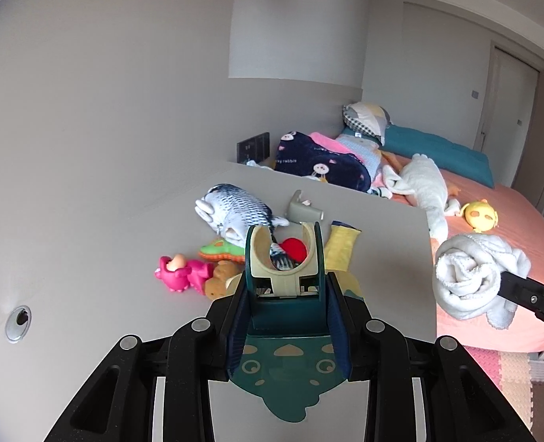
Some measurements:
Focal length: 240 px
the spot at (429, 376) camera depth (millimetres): 56
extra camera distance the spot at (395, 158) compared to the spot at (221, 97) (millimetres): 1016
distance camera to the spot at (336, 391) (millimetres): 168
